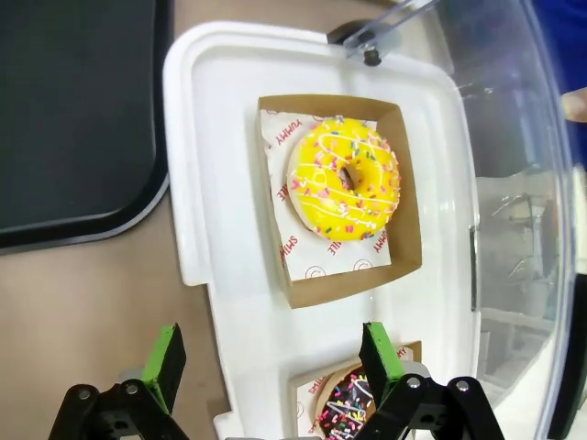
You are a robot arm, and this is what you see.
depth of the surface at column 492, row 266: 33 centimetres
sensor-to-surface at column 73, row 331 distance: 18 centimetres
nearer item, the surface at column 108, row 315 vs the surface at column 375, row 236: the surface at column 108, row 315
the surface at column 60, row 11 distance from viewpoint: 17 centimetres
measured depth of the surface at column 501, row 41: 19 centimetres
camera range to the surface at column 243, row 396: 23 centimetres
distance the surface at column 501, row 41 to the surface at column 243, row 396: 34 centimetres
